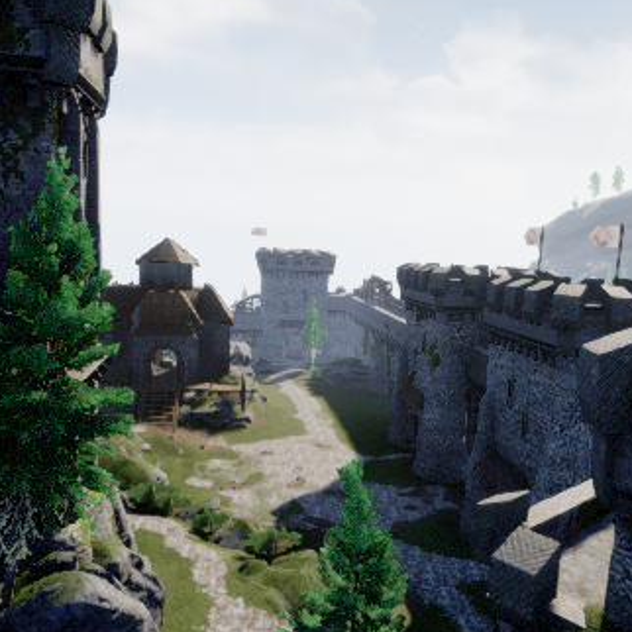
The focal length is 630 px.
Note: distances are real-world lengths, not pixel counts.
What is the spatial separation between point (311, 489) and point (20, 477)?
107ft

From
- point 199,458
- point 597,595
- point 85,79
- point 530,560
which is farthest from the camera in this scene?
point 199,458

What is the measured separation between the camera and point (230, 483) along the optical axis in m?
48.8

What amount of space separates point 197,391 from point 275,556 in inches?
1231

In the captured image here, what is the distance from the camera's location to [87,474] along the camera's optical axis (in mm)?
18935

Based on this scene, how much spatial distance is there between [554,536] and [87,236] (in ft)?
56.7

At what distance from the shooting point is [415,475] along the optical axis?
51687 mm

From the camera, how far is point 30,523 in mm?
19316

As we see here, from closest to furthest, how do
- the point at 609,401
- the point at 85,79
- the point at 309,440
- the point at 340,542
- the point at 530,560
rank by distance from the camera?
the point at 609,401 → the point at 530,560 → the point at 340,542 → the point at 85,79 → the point at 309,440

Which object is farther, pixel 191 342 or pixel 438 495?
pixel 191 342

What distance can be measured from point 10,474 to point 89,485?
2456 millimetres

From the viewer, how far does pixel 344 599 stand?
2057cm

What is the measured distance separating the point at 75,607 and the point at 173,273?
4831 cm

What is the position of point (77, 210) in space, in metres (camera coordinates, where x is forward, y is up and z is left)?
(24.90, 3.85, 8.70)

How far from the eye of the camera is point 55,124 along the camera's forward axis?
23.9 m

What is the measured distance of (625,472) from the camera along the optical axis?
13.4 m

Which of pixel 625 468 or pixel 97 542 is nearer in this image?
pixel 625 468

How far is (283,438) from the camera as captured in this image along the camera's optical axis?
6000 cm

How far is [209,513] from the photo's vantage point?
124ft

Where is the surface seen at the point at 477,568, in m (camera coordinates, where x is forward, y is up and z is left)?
(36.70, -15.33, -9.92)

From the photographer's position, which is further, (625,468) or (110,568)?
(110,568)

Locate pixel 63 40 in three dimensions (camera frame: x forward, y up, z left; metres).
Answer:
(22.70, 9.27, 8.33)

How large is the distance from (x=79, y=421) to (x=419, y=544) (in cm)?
2721
